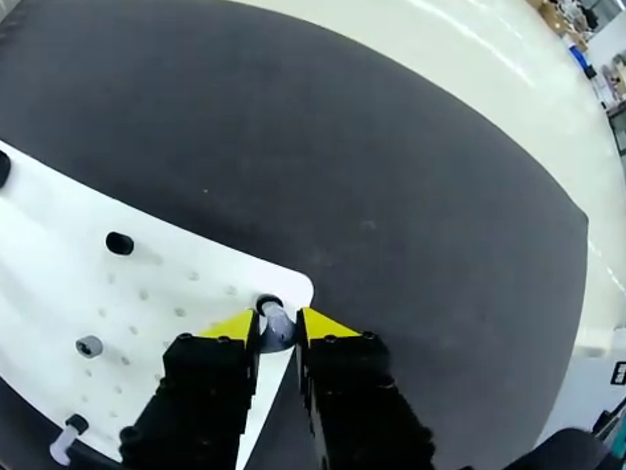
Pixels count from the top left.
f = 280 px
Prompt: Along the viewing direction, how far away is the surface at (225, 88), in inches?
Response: 5.9 in

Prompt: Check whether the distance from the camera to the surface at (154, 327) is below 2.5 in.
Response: No

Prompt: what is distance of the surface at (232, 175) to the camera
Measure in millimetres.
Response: 143 mm

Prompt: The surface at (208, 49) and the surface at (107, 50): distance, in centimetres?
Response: 8.4 cm

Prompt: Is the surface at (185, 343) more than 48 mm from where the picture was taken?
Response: Yes

